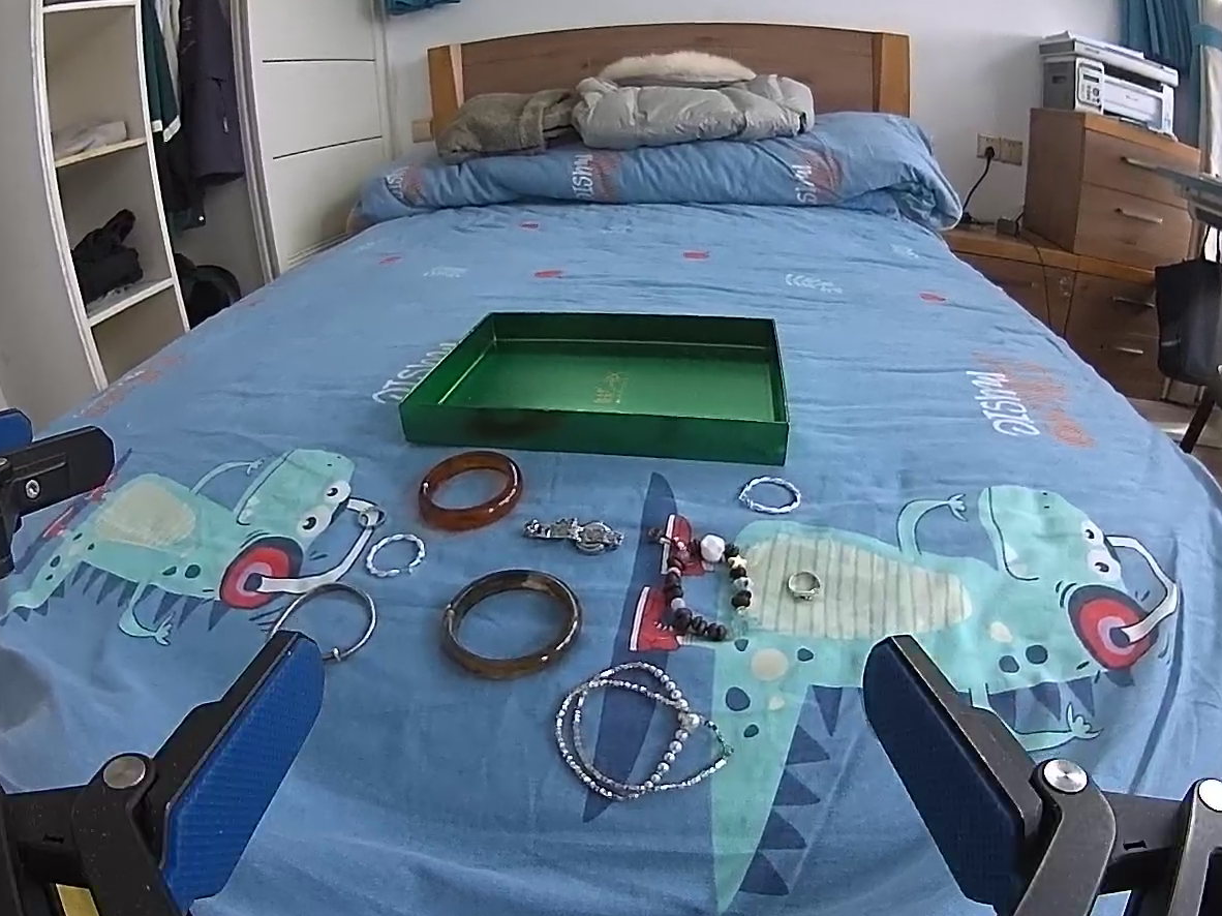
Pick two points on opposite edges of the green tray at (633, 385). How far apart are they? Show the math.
Physical span: about 31.3 cm
Edges: (431, 371), (785, 393)
Span in pixels = sqrt((785 - 431)^2 + (393 - 371)^2) = 355 px
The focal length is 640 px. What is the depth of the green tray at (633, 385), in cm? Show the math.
Distance = focal length * physical span / span in pixels = 640 * 31.3 / 355 = 56.4 cm
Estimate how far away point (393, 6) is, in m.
1.72
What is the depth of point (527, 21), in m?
1.78
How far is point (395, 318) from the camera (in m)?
0.80
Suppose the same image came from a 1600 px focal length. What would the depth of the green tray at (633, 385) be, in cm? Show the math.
Distance = focal length * physical span / span in pixels = 1600 * 31.3 / 355 = 141.1 cm
